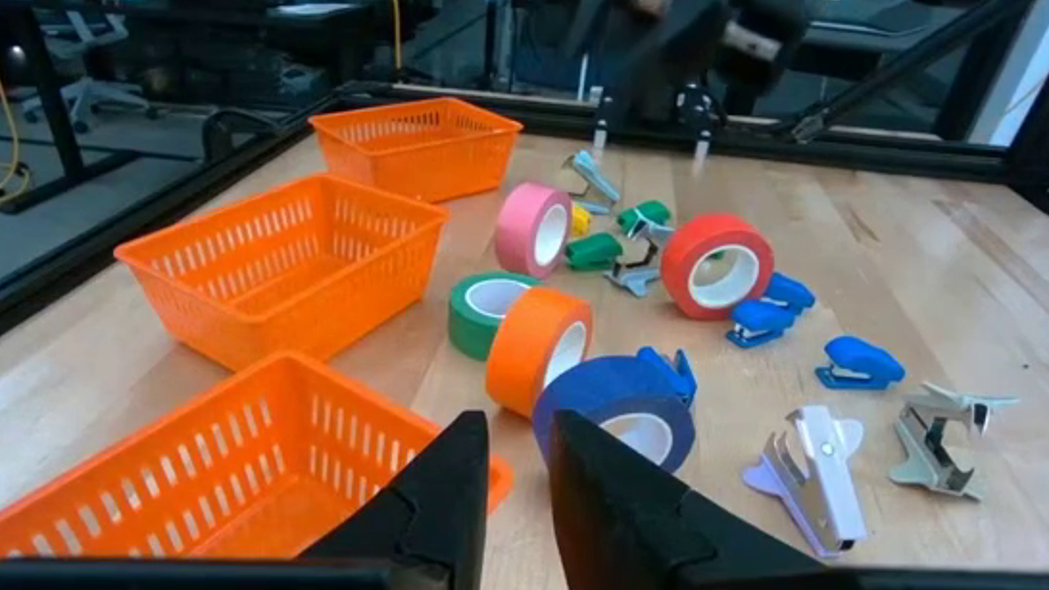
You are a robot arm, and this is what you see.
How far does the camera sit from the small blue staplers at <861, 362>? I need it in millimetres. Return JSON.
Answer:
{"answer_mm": 324}
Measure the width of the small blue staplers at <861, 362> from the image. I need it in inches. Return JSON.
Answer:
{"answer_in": 1.1}
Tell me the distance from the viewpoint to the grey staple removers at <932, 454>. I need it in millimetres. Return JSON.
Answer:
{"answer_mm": 278}
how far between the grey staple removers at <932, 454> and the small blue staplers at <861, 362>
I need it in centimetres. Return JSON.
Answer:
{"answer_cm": 6.1}
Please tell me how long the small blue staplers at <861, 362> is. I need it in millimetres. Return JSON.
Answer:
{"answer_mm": 38}
